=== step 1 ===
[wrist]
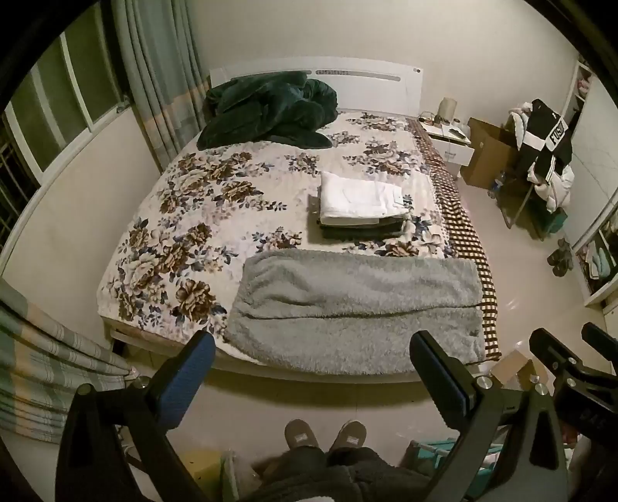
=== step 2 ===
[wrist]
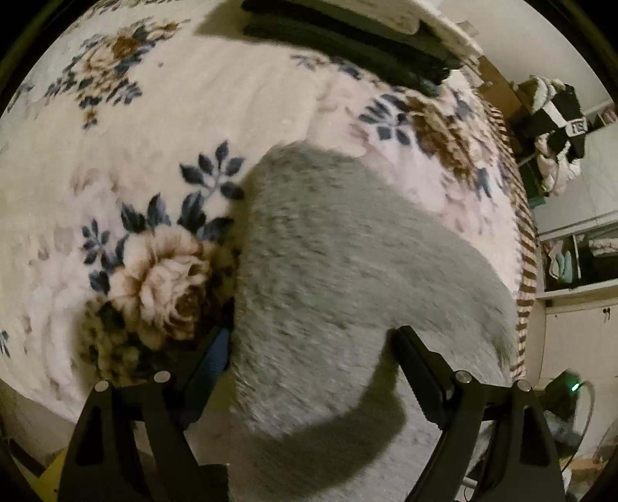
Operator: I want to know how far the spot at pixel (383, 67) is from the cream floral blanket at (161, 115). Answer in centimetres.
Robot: 29.2 cm
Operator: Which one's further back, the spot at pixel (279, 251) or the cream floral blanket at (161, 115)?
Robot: the cream floral blanket at (161, 115)
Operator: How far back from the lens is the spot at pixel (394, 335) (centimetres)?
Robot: 11.0 cm
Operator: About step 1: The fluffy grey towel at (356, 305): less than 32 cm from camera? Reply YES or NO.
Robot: NO
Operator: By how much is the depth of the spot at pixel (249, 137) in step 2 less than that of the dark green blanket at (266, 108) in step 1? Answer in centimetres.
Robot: 104.6 cm
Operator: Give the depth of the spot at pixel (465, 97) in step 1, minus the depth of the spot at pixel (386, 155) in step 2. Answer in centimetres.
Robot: 124.3 cm
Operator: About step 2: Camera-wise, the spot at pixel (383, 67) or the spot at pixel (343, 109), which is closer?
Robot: the spot at pixel (343, 109)
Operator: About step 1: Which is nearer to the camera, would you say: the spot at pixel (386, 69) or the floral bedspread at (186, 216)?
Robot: the floral bedspread at (186, 216)
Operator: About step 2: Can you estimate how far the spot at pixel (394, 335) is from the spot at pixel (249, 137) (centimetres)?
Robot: 17.7 cm
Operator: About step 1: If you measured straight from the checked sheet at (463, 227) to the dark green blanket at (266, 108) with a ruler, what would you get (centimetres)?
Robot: 128.9 cm
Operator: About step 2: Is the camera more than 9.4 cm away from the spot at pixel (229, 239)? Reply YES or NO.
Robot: YES
